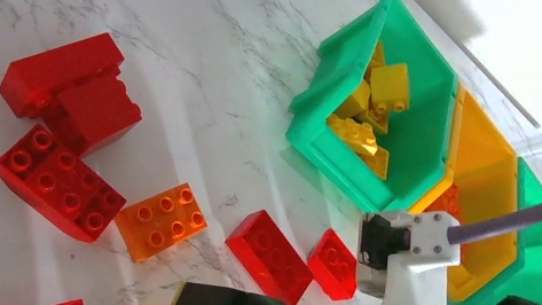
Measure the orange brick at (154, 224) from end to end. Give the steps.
True size ≈ 5.0 cm
Edges: (124, 239), (197, 204)
Apparent size = √((197 - 124)² + (239 - 204)²) = 81 px
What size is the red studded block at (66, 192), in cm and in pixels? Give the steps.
True size ≈ 6.2 cm
Edges: (14, 146), (106, 227)
Apparent size = √((106 - 14)² + (227 - 146)²) = 123 px
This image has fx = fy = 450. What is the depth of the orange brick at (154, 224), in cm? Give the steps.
Distance = focal length · true size / apparent size = 450 · 5.0 / 81 = 27.8 cm
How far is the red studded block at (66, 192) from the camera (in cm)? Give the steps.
Distance = focal length · true size / apparent size = 450 · 6.2 / 123 = 22.7 cm
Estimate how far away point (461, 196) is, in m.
0.501
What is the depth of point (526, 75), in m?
0.742
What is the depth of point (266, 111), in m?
0.377
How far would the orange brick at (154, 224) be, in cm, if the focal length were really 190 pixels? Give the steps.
Distance = focal length · true size / apparent size = 190 · 5.0 / 81 = 11.7 cm
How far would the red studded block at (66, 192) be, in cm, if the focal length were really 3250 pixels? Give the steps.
Distance = focal length · true size / apparent size = 3250 · 6.2 / 123 = 163.8 cm
